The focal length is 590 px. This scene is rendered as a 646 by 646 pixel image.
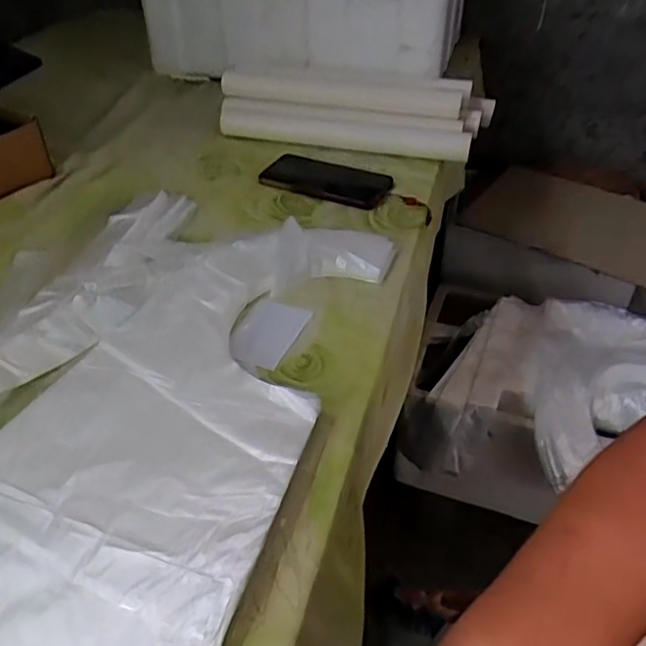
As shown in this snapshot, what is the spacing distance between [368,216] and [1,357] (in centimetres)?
42.2

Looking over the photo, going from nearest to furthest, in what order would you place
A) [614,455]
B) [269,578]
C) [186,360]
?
1. [614,455]
2. [269,578]
3. [186,360]

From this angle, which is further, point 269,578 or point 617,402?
point 617,402

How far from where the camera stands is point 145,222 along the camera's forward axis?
2.205ft

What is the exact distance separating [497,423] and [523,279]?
1.583 ft

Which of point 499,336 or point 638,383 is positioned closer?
point 638,383

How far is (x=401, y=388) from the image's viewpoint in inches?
26.53

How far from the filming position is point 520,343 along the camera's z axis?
1066mm

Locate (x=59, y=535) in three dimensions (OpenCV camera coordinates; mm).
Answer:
(-171, 139, 382)

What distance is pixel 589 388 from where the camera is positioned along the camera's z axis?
980 mm

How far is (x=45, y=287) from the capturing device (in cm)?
59.6

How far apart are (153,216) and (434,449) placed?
0.623 m

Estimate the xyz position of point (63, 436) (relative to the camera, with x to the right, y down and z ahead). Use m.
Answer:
(-0.196, 0.086, 0.442)

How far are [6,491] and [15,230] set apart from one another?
1.280 feet

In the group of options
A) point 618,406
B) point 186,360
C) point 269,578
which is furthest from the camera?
point 618,406

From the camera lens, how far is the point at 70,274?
0.606 meters

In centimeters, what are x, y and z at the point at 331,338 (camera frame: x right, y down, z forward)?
(0.8, 1.4, 55.2)

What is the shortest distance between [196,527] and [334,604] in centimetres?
10.7

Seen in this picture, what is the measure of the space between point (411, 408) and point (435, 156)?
1.344 feet

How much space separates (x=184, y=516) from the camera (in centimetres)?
39.2

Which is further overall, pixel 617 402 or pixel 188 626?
pixel 617 402

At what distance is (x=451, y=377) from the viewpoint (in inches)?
40.56

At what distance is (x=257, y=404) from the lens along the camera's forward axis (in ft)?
1.524
